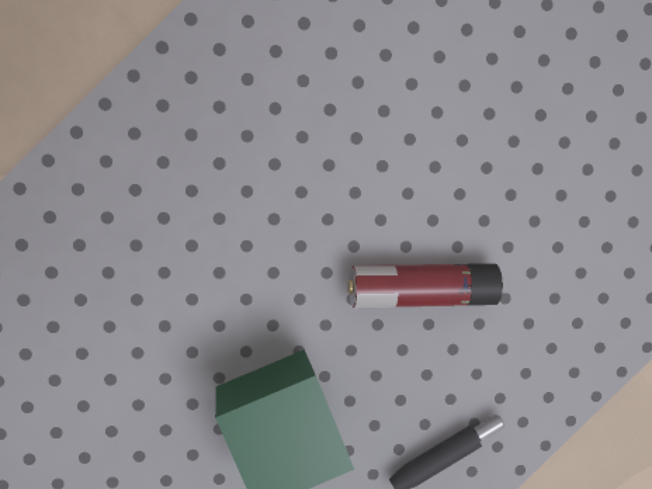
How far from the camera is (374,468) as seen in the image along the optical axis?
28.0 cm

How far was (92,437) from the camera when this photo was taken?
265 mm

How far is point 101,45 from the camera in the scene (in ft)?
0.830

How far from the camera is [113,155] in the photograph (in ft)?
0.840

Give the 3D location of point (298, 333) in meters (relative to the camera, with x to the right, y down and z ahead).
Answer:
(-0.009, 0.031, 0.271)

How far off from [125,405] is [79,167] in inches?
3.20

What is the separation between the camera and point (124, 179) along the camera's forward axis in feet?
0.844

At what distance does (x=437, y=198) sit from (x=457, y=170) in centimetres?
1.2

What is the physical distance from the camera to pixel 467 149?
0.271m

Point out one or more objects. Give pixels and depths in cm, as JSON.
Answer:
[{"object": "cube", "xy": [280, 430], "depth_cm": 23.9}, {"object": "battery", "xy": [425, 285], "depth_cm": 26.0}, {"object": "plug", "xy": [444, 454], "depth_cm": 27.4}]

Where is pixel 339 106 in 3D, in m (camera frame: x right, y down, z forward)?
(0.004, -0.046, 0.264)

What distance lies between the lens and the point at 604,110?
0.276 metres

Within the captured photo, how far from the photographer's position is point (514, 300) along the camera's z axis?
0.280 meters
